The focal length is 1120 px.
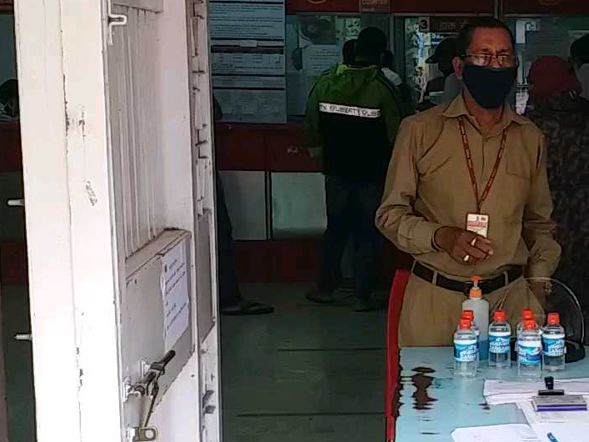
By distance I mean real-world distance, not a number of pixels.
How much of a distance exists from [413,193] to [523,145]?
37cm

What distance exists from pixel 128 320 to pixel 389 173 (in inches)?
57.4

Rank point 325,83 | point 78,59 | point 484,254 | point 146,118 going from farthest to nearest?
point 325,83
point 484,254
point 146,118
point 78,59

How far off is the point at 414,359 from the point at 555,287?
2.65 ft

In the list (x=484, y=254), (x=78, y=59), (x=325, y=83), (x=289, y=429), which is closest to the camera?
(x=78, y=59)

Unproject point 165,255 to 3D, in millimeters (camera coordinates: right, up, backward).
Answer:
(-277, -76, -2551)

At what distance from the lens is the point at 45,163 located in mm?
1912

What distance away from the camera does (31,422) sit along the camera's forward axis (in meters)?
5.16

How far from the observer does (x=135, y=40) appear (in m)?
2.47

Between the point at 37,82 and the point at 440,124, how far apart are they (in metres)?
1.77

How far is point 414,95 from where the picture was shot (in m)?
9.49

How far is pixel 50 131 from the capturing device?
190 centimetres

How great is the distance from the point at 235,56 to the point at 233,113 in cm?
43

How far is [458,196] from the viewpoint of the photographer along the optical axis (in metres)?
3.40

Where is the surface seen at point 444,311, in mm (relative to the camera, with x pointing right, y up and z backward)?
(454, -275, -3398)

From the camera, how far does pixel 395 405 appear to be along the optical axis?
9.38ft

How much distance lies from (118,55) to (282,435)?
3075 millimetres

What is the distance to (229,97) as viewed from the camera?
29.1ft

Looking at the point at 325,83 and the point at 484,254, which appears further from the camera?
the point at 325,83

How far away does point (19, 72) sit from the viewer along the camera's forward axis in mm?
1906

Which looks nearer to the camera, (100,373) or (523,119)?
(100,373)

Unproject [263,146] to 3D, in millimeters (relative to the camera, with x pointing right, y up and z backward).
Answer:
(-215, 549, -8430)

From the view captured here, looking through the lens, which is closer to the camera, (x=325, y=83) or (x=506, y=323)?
(x=506, y=323)
